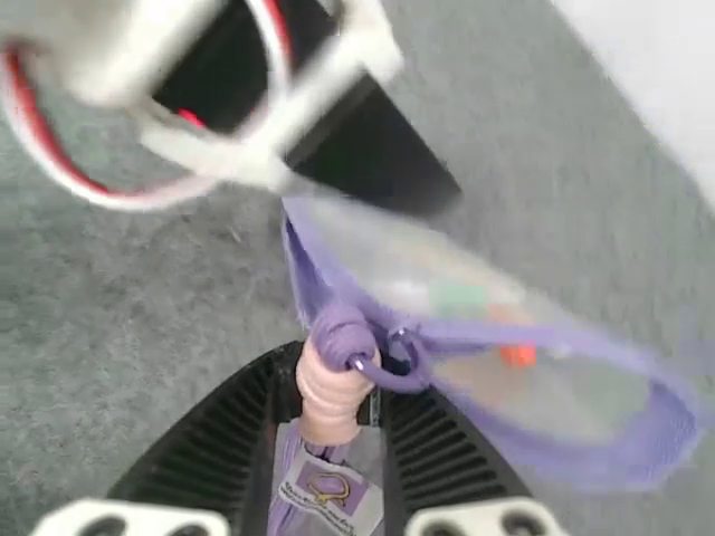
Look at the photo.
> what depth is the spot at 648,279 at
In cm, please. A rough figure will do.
roughly 42 centimetres
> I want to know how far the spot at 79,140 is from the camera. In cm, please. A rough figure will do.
roughly 29 centimetres
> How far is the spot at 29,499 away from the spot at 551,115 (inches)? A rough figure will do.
roughly 17 inches
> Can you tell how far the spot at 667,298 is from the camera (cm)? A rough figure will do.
roughly 42 centimetres
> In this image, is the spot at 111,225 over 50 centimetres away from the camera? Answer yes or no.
no
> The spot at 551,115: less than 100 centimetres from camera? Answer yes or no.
yes
